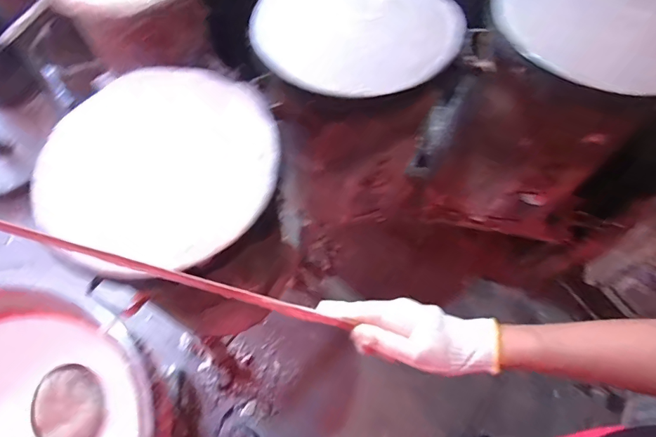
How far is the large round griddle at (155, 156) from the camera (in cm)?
65.4
